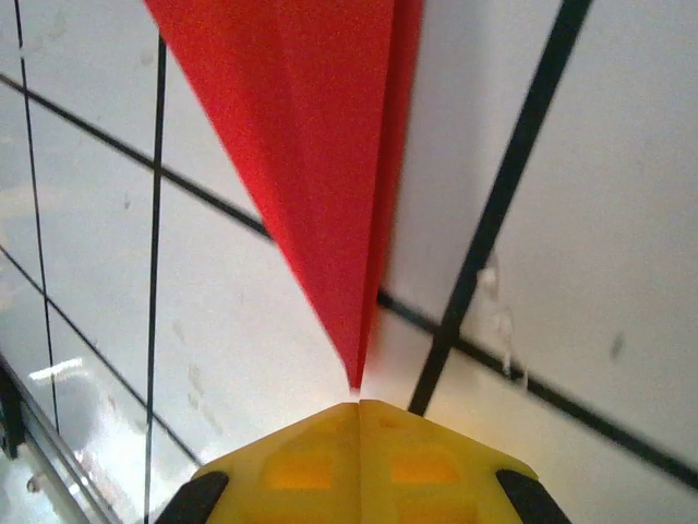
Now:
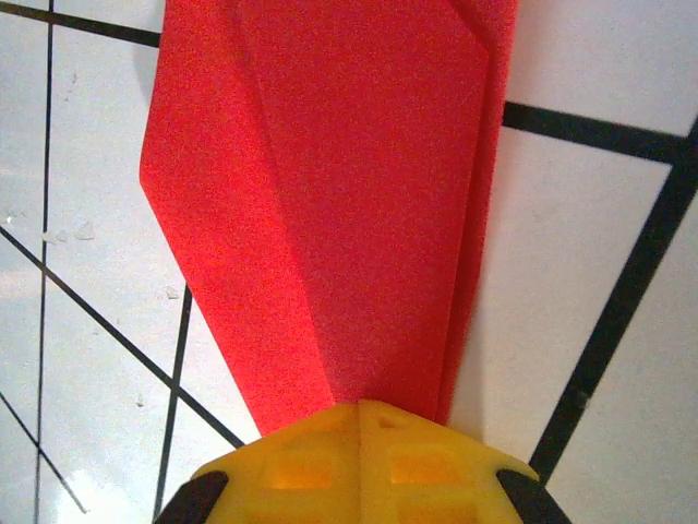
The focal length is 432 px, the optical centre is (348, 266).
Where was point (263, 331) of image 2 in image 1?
[237, 49]
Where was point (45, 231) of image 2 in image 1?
[21, 46]
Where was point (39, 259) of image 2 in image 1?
[20, 83]
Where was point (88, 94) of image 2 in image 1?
out of view
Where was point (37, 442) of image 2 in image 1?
[43, 291]
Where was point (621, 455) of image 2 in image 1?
[646, 22]
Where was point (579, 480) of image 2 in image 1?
[591, 81]
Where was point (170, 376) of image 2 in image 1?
[152, 157]
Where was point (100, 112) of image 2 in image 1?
out of view
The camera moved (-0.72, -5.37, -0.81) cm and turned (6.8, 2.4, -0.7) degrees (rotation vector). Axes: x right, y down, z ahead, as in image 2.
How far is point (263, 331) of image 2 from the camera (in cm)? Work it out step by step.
In image 1: (237, 49)
Lens distortion: small
With the camera's turn undone = (237, 49) rotated by (-6.8, -2.4, 0.7) degrees = (226, 106)
Shift in y = 106 − 331 = -225 px
Pixels from centre = 106 − 266 = -160 px
Depth = (focal length × move down − pixels from centre × move ahead) ÷ shift = (432 × (-5.37) − (-160) × (-0.81)) ÷ (-225) = (-2319.84 − 129.6) ÷ (-225) = -2449.44 ÷ (-225) = 10.9 cm
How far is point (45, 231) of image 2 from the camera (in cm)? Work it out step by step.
In image 1: (21, 46)
Lens distortion: small
With the camera's turn undone = (21, 46) rotated by (-6.8, -2.4, 0.7) degrees = (12, 97)
Shift in y = 97 − 231 = -134 px
Pixels from centre = 97 − 266 = -169 px
Depth = (focal length × move down − pixels from centre × move ahead) ÷ shift = (432 × (-5.37) − (-169) × (-0.81)) ÷ (-134) = (-2319.84 − 136.89) ÷ (-134) = -2456.73 ÷ (-134) = 18.3 cm
